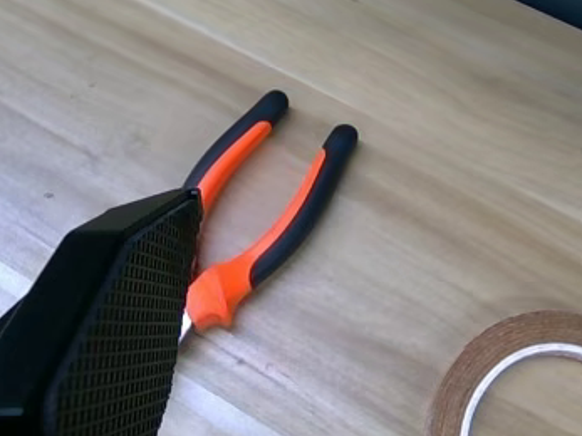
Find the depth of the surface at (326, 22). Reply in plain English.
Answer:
It's about 12.9 in away.
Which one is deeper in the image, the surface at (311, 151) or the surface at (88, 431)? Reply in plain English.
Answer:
I'd go with the surface at (311, 151).
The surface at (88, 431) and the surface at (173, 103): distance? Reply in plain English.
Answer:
Just about 10.1 in.
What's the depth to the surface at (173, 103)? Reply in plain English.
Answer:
Estimated at 12.3 in.
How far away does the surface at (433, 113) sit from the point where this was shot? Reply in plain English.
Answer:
Depth: 12.1 in.
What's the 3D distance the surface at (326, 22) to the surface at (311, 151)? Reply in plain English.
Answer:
Roughly 2.9 in.
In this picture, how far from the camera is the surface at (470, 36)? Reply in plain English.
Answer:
About 12.7 in from the camera.
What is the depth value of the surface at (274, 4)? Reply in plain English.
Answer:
Its depth is about 13.1 in.
